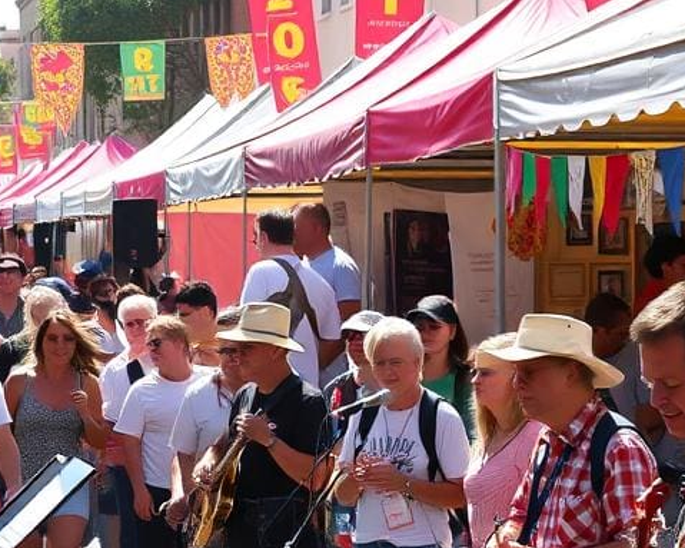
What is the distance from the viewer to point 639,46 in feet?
27.4

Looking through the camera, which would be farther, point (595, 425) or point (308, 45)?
point (308, 45)

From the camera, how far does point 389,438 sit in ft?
25.0

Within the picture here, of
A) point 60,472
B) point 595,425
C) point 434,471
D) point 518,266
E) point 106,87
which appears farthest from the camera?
point 106,87

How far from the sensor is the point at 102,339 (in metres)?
13.6

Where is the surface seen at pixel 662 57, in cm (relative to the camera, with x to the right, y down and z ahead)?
(136, -91, 810)

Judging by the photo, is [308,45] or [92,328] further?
[308,45]

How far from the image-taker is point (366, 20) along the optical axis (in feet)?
64.3

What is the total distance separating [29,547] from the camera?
33.1 feet

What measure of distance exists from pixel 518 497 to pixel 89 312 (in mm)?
10558

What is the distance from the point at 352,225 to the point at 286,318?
346 inches

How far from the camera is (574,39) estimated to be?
32.4 ft

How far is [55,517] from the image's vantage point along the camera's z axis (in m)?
9.86

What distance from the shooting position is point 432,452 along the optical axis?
756 centimetres

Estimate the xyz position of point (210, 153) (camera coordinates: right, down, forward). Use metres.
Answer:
(-1.32, -1.20, 18.87)

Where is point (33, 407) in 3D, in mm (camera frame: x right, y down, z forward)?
(-1726, 743, 10470)

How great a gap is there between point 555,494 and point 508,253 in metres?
10.1

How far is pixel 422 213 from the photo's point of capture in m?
15.6

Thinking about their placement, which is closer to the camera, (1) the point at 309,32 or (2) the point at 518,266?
(2) the point at 518,266

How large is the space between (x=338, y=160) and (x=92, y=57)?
183ft

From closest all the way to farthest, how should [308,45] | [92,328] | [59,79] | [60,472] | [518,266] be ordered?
[60,472] → [92,328] → [518,266] → [308,45] → [59,79]

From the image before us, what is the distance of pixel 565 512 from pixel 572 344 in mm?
480

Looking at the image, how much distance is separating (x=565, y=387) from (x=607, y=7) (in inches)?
222
